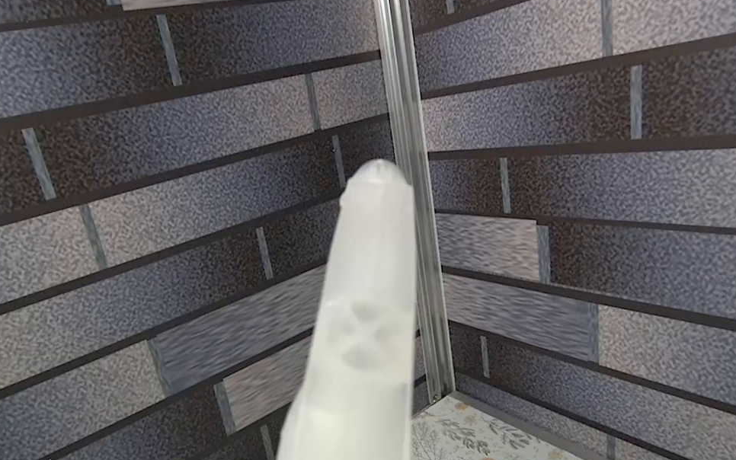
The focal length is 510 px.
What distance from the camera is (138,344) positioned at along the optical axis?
593 millimetres

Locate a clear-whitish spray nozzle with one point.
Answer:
(355, 379)

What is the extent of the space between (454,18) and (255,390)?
0.55m

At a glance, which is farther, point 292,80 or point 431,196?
point 431,196

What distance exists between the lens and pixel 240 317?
2.227 feet

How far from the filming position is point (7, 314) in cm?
50.4

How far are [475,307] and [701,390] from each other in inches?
12.25

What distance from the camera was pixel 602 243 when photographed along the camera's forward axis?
25.73 inches

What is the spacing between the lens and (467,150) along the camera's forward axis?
2.530 ft

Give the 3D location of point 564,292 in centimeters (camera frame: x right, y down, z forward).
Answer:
(25.8, 8.2, 70.9)

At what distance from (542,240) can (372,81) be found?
0.32 m

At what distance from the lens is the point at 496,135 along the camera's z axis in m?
0.73

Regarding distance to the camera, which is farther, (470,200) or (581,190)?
(470,200)

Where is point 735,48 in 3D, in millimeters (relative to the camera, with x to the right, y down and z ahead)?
(327, -148, 518)

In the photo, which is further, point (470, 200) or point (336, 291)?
point (470, 200)

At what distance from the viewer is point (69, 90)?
534 millimetres

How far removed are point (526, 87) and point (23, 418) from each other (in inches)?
27.49

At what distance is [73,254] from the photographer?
543 millimetres
